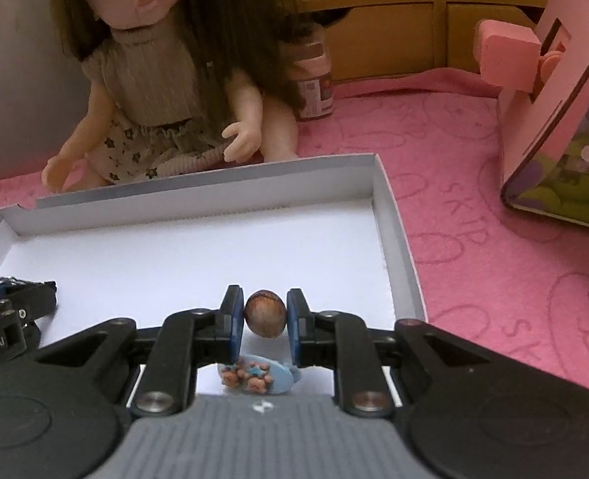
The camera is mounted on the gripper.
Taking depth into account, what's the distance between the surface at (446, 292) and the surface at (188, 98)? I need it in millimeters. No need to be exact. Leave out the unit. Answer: 212
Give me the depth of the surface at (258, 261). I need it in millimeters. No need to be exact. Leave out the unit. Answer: 210
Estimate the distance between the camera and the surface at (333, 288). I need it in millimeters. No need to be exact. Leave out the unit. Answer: 192
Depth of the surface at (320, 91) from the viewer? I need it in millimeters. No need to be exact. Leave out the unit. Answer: 276
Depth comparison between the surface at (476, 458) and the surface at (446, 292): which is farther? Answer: surface at (446, 292)
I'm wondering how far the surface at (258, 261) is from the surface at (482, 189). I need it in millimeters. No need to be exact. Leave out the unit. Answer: 152
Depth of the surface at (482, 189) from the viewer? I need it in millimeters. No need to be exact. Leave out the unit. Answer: 221
